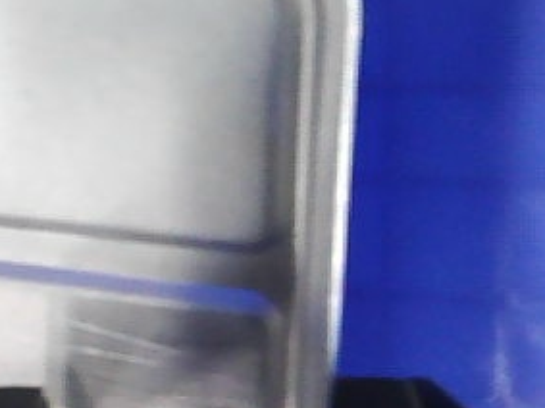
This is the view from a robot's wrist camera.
depth from camera for pixel <285, 362>
Answer in a sentence. Answer: From the viewpoint of this photo, pixel <285, 362> is 0.120 m away.
depth from camera for pixel <467, 216>
Answer in a sentence. Answer: From the viewpoint of this photo, pixel <467, 216> is 0.267 m away.
depth from camera for pixel <264, 18>
Answer in a sentence. Answer: From the viewpoint of this photo, pixel <264, 18> is 0.114 m away.
depth from camera for pixel <322, 79>
Answer in a sentence. Answer: From the viewpoint of this photo, pixel <322, 79> is 0.112 m away.
